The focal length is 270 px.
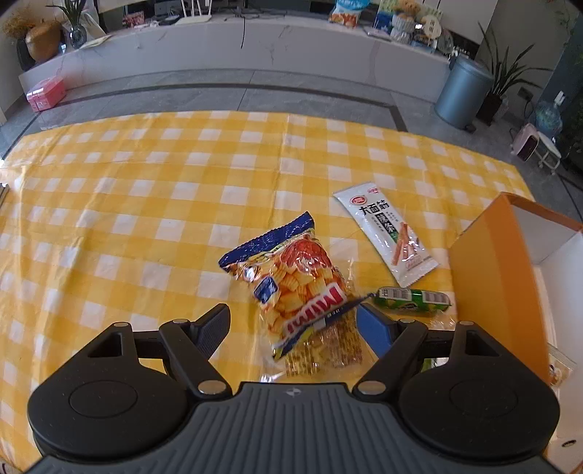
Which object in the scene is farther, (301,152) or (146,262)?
(301,152)

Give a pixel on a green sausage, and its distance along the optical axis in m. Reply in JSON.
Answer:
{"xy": [412, 301], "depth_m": 0.236}

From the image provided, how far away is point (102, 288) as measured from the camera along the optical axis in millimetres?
228

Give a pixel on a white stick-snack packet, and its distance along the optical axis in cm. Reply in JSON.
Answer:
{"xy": [386, 233], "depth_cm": 28.4}

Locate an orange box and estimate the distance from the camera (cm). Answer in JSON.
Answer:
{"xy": [492, 292], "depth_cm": 20.4}

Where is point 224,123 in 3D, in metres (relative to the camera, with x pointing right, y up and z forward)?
(-0.106, 0.183, 0.374)

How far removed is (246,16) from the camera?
1095 millimetres

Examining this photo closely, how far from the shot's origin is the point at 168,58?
1.174m

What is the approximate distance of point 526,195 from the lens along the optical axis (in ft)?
1.286

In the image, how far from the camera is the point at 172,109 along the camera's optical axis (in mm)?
1048

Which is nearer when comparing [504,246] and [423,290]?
[504,246]

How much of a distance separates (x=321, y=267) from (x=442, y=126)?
1.441 m

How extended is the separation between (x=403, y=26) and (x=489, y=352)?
1679 mm

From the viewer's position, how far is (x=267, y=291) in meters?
0.175

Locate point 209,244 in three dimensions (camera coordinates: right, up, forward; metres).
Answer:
(-0.086, 0.001, 0.269)

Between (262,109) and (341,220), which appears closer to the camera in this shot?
(341,220)

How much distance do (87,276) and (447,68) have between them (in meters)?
1.750

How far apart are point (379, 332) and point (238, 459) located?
82 mm

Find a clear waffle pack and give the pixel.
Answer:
(328, 350)

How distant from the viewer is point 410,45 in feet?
3.712

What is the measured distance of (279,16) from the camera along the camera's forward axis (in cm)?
112.9
